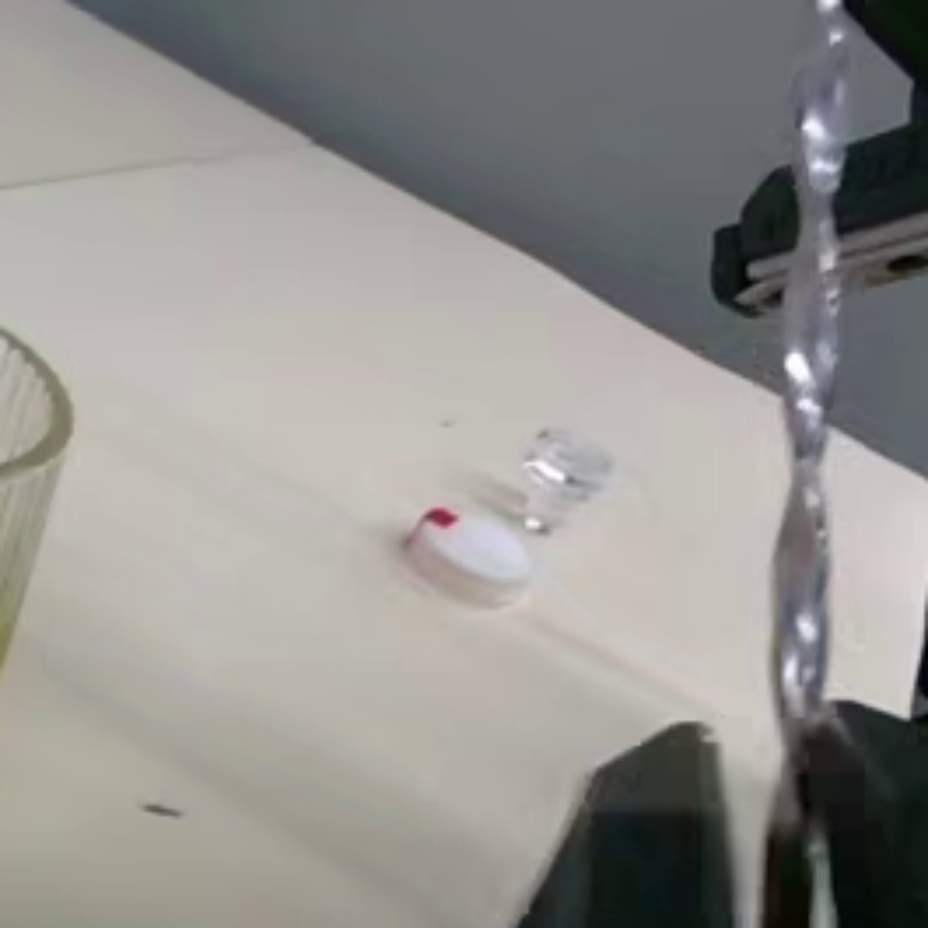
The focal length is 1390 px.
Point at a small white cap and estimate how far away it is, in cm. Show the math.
Pixel: (467, 555)
Edge pixels: (411, 535), (530, 575)
Span in pixels = √((530 - 411)² + (575 - 535)²) = 126 px
Real span ≈ 3.9 cm
Depth = focal length × real span / span in pixels = 1390 × 3.9 / 126 = 43.0 cm
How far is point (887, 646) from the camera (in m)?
0.524
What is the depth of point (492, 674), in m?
0.392
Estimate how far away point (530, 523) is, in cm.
47.8
